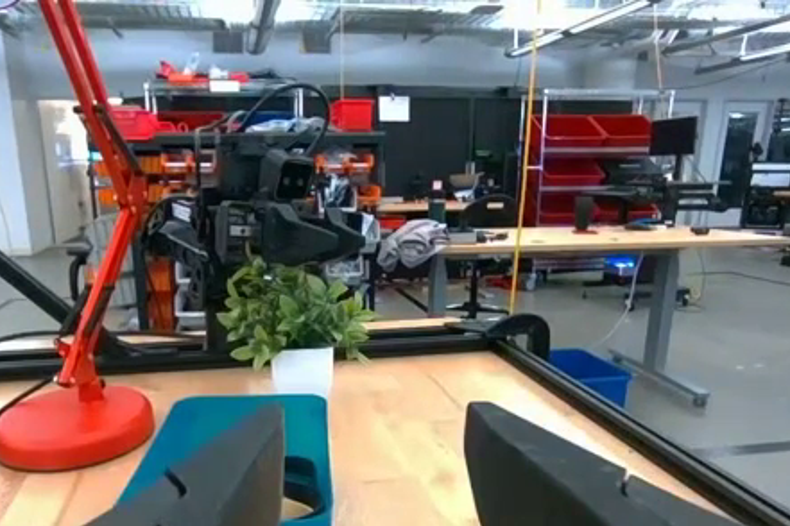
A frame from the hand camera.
**Question:** How far does the arm still need to advance before the fingertips are even with the teal-blue bin located at column 203, row 414? Give it in millimeters. Roughly is fine. Write numbers in words.
**Answer:** three hundred forty-one millimetres

**Question:** distance left right from fingers to the teal-blue bin located at column 203, row 414? Give it in millimeters. Roughly is fine. Write numbers in words.
**Answer:** left by one hundred eight millimetres

